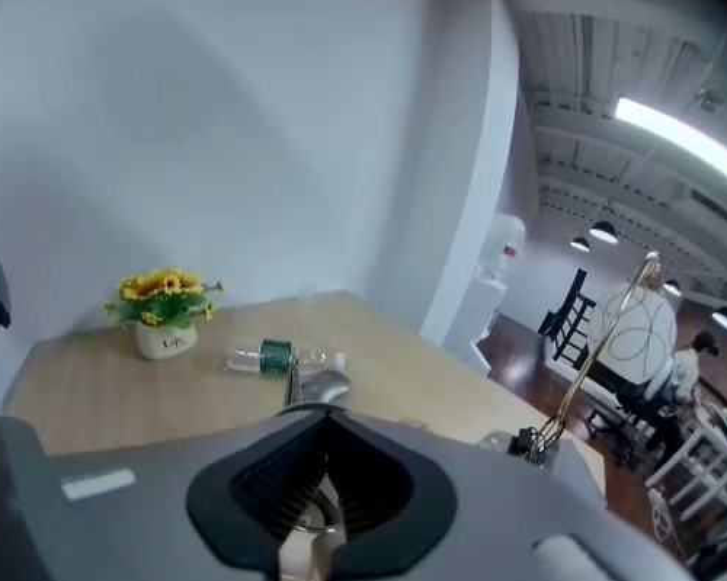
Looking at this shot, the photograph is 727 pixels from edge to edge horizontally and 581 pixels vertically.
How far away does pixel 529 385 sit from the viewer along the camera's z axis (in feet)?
6.399

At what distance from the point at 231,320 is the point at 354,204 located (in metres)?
0.559

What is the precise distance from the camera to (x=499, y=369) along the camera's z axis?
2.135 m

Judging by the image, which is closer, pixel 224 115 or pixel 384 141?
pixel 224 115

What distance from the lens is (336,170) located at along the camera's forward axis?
0.658m

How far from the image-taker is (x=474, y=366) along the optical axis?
4.754 ft

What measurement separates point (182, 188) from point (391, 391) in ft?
2.104

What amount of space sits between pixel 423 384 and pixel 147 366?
0.582 metres

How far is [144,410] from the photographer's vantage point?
0.212 metres

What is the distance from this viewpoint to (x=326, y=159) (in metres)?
0.615

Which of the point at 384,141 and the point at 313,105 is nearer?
the point at 313,105

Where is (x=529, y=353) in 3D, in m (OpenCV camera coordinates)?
(2.325, 0.821, 2.660)

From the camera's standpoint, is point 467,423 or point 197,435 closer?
point 197,435

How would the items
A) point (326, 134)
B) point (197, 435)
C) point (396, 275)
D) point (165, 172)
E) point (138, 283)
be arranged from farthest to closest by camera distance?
point (396, 275) > point (326, 134) > point (165, 172) > point (138, 283) > point (197, 435)

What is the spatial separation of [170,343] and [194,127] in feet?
1.544

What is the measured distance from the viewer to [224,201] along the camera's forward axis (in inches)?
17.96

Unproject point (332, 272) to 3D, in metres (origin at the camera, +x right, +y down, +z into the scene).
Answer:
(-0.117, -0.070, 0.822)

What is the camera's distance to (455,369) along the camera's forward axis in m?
0.547

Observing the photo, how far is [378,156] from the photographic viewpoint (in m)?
0.755

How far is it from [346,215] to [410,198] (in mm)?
374

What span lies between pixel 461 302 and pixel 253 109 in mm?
1567

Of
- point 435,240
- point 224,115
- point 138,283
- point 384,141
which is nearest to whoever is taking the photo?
point 138,283

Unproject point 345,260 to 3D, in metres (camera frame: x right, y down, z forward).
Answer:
(-0.069, -0.116, 0.847)
